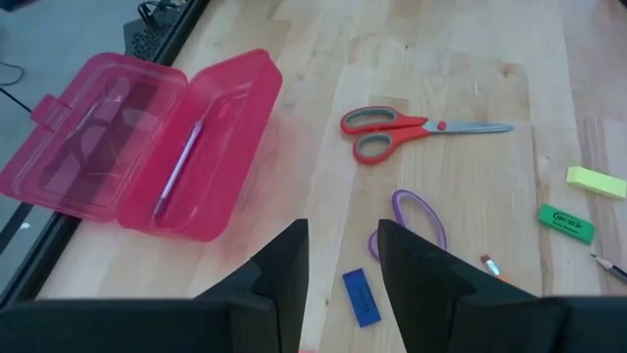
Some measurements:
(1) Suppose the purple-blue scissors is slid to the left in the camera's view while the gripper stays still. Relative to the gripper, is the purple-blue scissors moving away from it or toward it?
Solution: toward it
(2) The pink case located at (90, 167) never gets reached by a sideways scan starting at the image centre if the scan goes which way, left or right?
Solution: right
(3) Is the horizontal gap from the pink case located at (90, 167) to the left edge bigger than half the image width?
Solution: no
